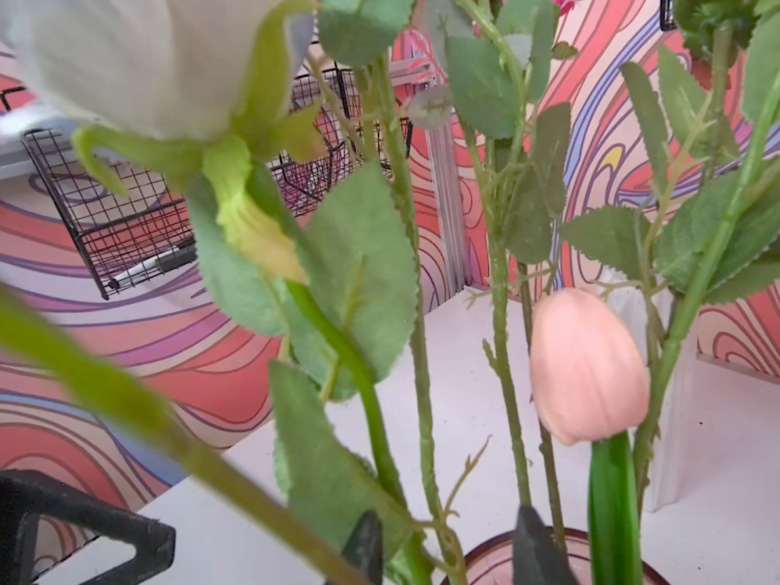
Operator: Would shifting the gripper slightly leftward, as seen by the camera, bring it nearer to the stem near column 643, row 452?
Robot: No
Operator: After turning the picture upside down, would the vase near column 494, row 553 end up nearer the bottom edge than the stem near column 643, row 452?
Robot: No
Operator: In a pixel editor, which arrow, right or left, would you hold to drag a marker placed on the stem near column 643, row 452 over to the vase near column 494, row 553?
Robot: Left
